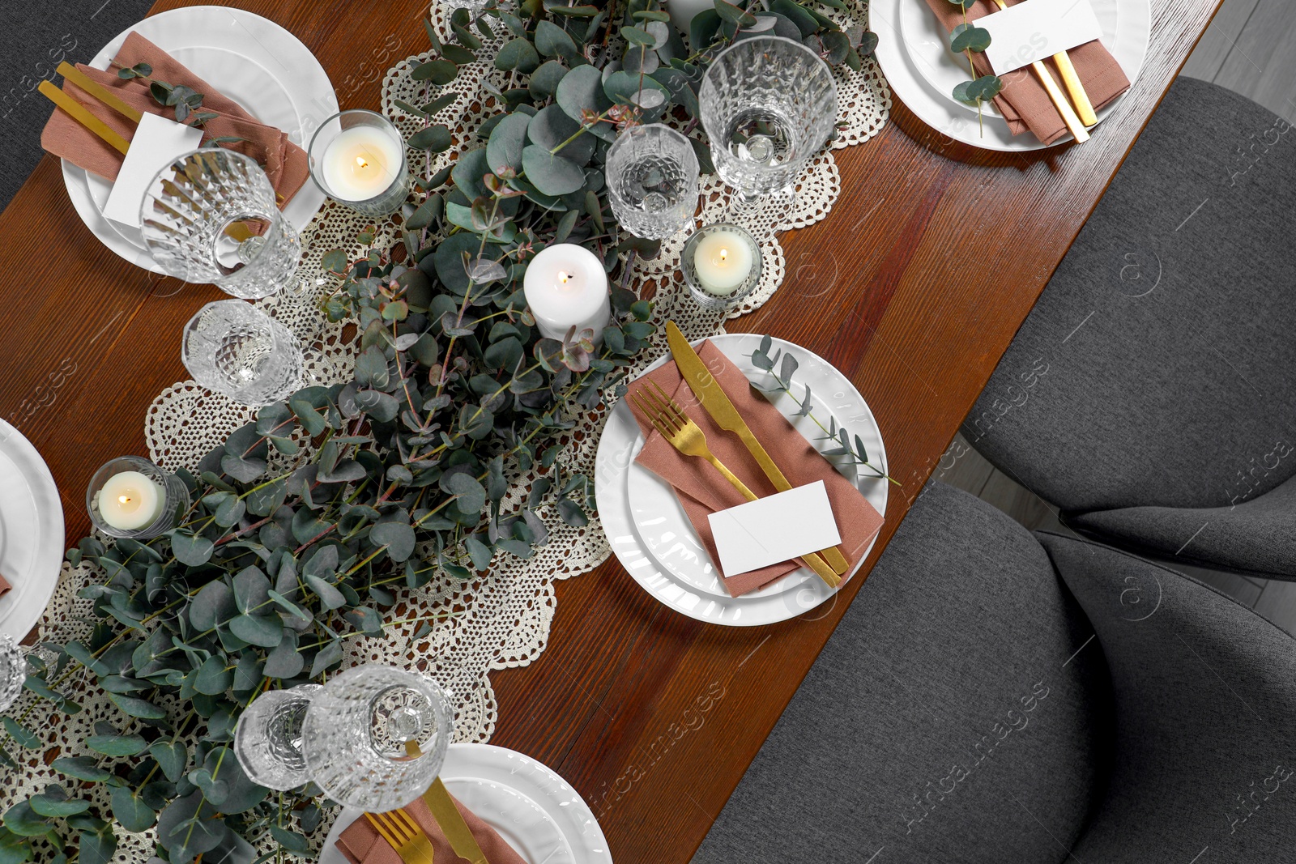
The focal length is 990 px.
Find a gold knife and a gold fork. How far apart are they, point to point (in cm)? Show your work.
Gold knife: pixel (731, 420), depth ≈ 77.1 cm
Gold fork: pixel (697, 449), depth ≈ 76.5 cm
Difference across the image ≈ 3.4 cm
Depth difference = 77.1 − 76.5 = 0.6 cm
Distance = √(difference across the image² + depth difference²) = √(3.4² + 0.6²) = 3.5 cm
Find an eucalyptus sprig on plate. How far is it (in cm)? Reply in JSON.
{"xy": [807, 407], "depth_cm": 76.3}
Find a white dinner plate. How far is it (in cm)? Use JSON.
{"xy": [671, 530], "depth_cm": 77.2}
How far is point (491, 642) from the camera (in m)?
0.778
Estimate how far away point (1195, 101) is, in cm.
104.0
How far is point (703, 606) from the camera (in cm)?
76.7
